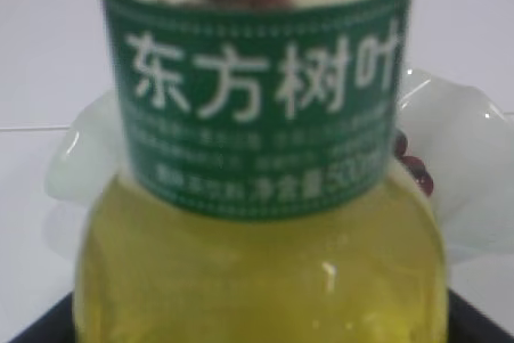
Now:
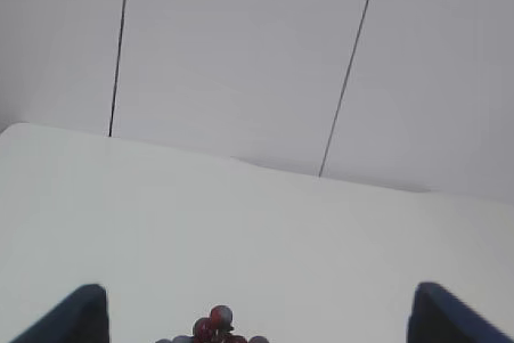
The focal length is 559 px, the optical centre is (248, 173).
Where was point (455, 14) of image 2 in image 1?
out of view
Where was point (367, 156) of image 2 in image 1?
out of view
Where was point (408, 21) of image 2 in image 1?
out of view
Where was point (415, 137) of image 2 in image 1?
out of view
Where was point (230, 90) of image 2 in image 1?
out of view
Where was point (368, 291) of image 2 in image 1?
[459, 16]
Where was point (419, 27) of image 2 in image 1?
out of view
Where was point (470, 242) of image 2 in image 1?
out of view
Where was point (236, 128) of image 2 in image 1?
out of view
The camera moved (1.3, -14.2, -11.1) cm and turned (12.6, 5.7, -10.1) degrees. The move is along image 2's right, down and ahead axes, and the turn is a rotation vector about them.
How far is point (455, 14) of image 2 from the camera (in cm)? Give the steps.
Match in image 1: out of view, so can't triangulate
Estimated depth ≈ 92.2 cm
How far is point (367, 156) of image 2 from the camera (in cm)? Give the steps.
Match in image 1: out of view, so can't triangulate
Estimated depth ≈ 103.2 cm
